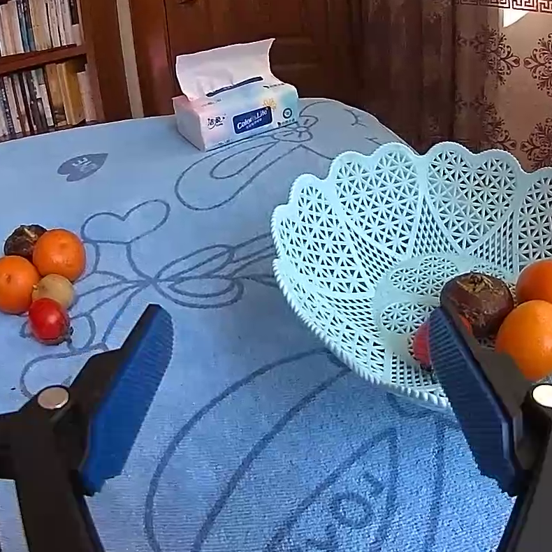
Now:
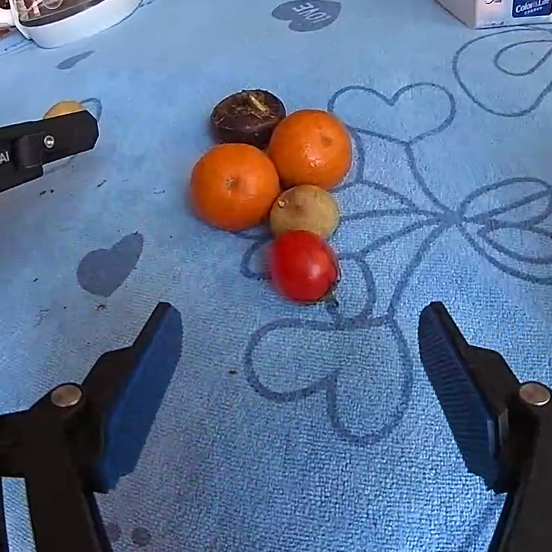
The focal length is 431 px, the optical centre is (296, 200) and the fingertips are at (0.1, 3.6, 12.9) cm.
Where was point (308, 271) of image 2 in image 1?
[47, 320]
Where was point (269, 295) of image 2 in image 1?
[35, 344]
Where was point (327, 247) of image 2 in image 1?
[63, 309]
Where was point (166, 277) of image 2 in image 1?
out of view
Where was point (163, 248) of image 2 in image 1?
out of view
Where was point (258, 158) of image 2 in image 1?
[23, 262]
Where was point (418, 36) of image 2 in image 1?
[158, 167]
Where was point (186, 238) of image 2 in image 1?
out of view
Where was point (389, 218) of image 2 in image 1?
[108, 289]
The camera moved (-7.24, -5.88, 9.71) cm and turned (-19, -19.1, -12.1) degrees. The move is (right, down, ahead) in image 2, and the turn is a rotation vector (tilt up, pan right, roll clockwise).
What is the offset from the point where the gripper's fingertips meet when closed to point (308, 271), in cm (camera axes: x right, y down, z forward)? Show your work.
Match in image 1: (47, 320)
Lens distortion: too large to triangulate
Depth ≈ 15.4 cm
Right of the camera = (x - centre x) · depth / focal length = (308 - 296) · 15.4 / 431 = 0.4 cm
Down from the camera = (y - centre y) · depth / focal length = (271 - 200) · 15.4 / 431 = 2.5 cm
Offset = (right, down, depth) - fingertips = (0.4, 2.5, 15.4) - (0.1, 3.6, 12.9) = (0.3, -1.1, 2.5) cm
Between the fingers? no
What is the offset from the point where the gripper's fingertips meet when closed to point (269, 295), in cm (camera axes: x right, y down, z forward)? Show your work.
Match in image 1: (35, 344)
Lens distortion: too large to triangulate
Depth ≈ 17.0 cm
Right of the camera = (x - centre x) · depth / focal length = (269 - 296) · 17.0 / 431 = -1.1 cm
Down from the camera = (y - centre y) · depth / focal length = (295 - 200) · 17.0 / 431 = 3.7 cm
Offset = (right, down, depth) - fingertips = (-1.1, 3.7, 17.0) - (0.1, 3.6, 12.9) = (-1.2, 0.1, 4.1) cm
Between the fingers? no
